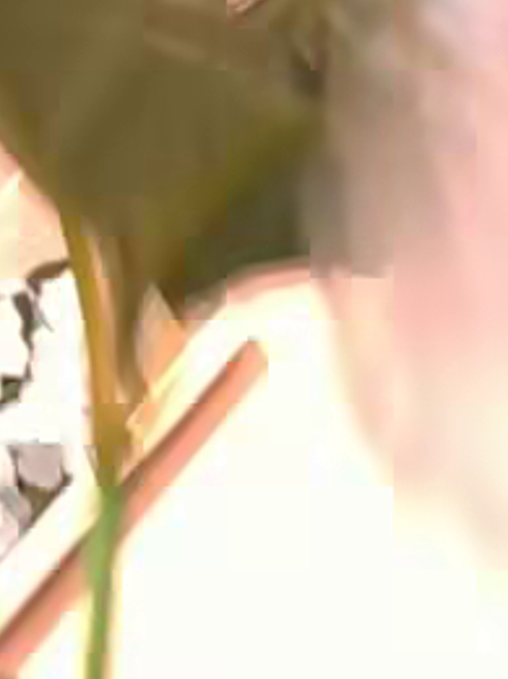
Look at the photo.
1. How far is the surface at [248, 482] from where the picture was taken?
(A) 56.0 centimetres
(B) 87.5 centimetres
(A)
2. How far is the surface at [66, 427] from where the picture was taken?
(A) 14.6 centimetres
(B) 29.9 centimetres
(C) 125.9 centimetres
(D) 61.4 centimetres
(D)
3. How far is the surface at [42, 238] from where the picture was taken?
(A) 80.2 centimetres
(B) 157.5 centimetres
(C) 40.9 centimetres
(A)
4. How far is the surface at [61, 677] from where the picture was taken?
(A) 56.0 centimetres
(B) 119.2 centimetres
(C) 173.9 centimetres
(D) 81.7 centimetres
(A)
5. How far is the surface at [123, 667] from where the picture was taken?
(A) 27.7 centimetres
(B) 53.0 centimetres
(B)
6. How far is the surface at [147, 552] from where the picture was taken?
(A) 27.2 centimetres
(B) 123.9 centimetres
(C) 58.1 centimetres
(C)
